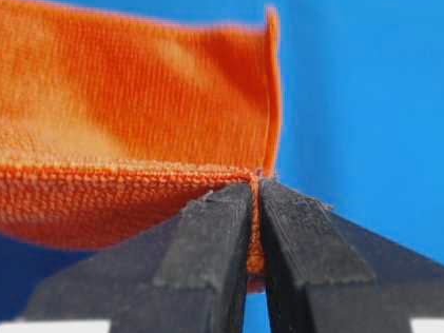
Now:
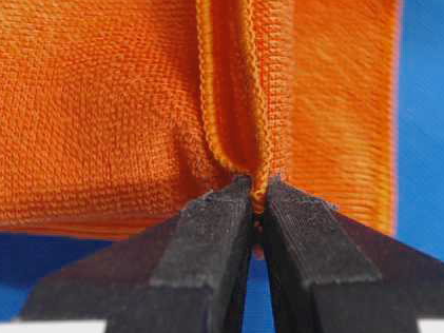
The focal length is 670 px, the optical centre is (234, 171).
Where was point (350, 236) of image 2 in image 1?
on the gripper
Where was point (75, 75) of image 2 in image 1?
out of view
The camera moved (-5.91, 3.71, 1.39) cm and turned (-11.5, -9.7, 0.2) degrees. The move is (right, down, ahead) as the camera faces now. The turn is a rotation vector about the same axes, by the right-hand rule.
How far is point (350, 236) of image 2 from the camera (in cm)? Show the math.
Match in image 1: it moves with the camera, so can't triangulate
Depth by eye: about 10.0 cm
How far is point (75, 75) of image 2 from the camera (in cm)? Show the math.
Match in image 1: out of view, so can't triangulate
Depth by eye: about 17.2 cm
